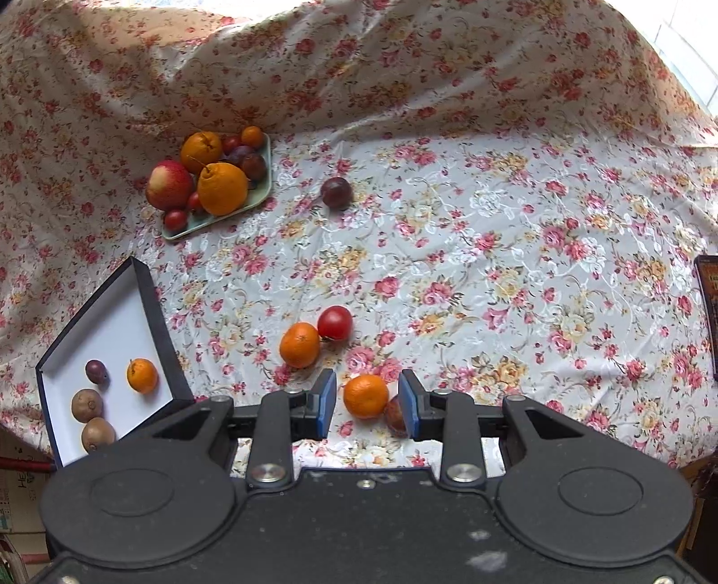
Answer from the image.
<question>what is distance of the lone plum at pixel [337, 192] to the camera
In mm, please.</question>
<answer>368</answer>
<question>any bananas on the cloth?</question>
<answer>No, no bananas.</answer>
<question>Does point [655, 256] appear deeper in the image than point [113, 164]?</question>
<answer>no</answer>
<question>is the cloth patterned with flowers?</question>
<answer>Yes, it has a floral print all over.</answer>
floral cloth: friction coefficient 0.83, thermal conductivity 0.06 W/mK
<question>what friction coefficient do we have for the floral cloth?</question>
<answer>The floral cloth's friction coefficient is 0.83.</answer>
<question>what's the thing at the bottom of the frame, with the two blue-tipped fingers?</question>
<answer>a black gripper</answer>
